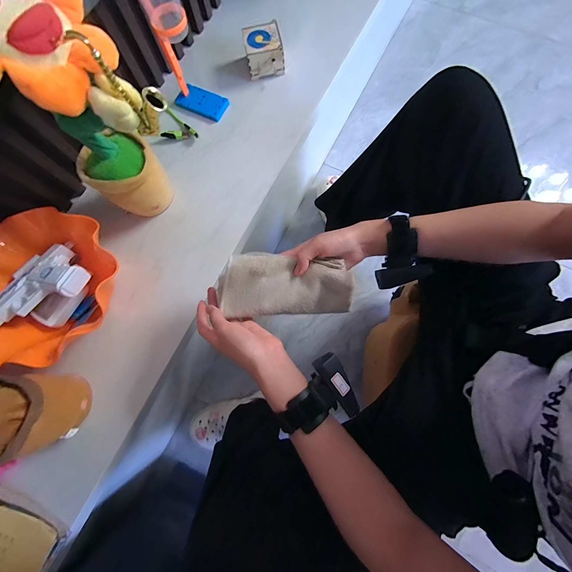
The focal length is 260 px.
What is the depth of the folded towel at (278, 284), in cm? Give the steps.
Edge pixels: (215, 288), (354, 280)
Real span ≈ 18.4 cm
Span in the image = √((354 - 215)² + (288 - 280)²) = 139 px
Distance = focal length · real span / span in the image = 260 · 18.4 / 139 = 34.4 cm
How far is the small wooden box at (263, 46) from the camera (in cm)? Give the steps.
Edge pixels: (259, 24), (270, 77)
Real span ≈ 10.8 cm
Span in the image = √((270 - 259)² + (77 - 24)²) = 54 px
Distance = focal length · real span / span in the image = 260 · 10.8 / 54 = 52.0 cm
